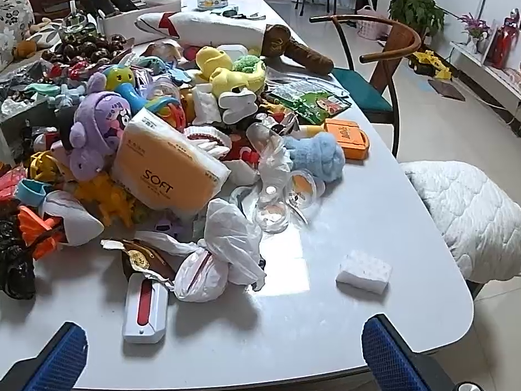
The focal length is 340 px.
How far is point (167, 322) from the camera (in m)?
0.324
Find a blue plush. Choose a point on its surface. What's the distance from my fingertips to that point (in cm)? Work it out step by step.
Where the fingertips would meet: at (227, 322), depth ≈ 12.9 cm
Blue plush: at (318, 154), depth ≈ 43.2 cm
Forward = object depth − fingertip depth = 43.2 − 12.9 = 30.3 cm
Right of the fingertips ≈ 12.3 cm
Down from the fingertips ≈ -13.3 cm
Straight-line distance = √(forward² + right² + down²) = √(30.3² + 12.3² + (-13.3)²) = 35.3 cm
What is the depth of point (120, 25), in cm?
76.2
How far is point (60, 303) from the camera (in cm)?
33.4
